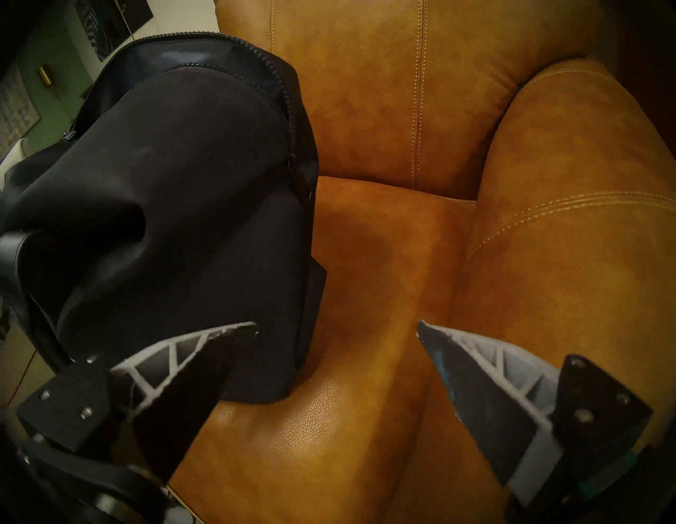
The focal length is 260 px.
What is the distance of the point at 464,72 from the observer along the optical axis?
12.55 inches

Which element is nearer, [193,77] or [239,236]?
[193,77]

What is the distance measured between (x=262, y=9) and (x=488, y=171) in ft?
1.67

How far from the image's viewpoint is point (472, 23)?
0.28 meters

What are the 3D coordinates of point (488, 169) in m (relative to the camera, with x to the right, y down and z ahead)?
(0.192, -0.107, 0.302)

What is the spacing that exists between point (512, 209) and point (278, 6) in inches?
20.61

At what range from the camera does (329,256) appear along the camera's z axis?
0.33 meters

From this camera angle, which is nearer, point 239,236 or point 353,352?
point 239,236

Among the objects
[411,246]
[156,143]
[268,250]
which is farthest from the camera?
[411,246]

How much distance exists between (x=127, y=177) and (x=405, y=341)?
25.4cm

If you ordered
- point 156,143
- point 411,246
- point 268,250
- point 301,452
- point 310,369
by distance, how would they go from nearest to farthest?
point 156,143 → point 268,250 → point 301,452 → point 310,369 → point 411,246

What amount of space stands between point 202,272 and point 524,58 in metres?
0.48

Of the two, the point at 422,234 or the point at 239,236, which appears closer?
the point at 239,236

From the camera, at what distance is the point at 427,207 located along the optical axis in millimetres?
371

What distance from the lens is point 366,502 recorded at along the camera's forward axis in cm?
18.6

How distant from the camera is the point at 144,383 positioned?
0.184 ft

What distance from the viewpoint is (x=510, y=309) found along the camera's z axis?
0.15m

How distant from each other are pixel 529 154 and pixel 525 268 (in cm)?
13.9

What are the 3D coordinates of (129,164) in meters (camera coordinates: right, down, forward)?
(-0.089, -0.040, 0.099)

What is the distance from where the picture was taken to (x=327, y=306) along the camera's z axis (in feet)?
0.96

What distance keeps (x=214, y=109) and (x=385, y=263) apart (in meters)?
0.24

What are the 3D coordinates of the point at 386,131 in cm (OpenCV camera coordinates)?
(8.5, -20.3, 40.5)

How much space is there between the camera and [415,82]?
1.150 ft
